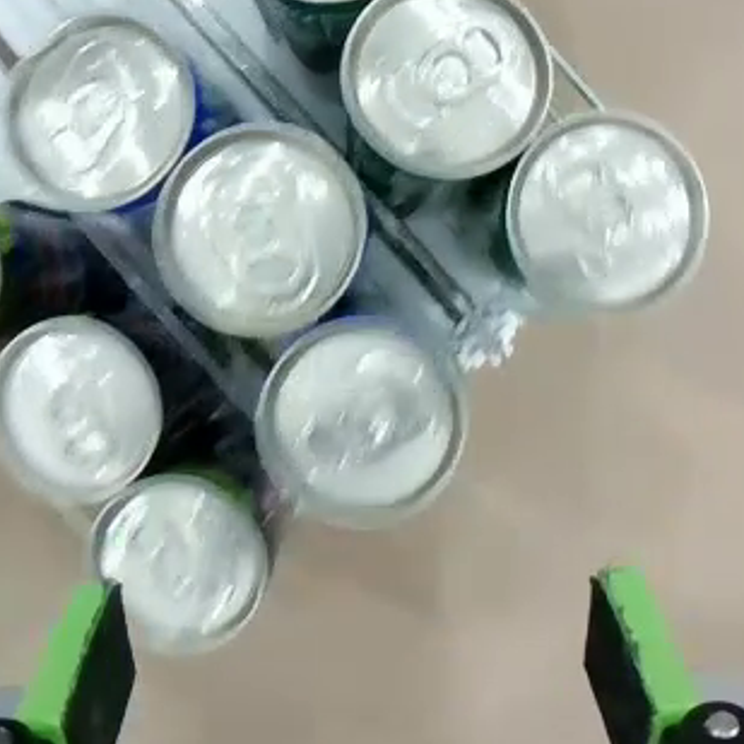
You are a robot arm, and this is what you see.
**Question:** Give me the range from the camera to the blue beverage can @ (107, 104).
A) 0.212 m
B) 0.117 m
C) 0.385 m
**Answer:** A

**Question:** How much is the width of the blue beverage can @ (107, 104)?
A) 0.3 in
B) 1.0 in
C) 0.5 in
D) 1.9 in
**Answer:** D

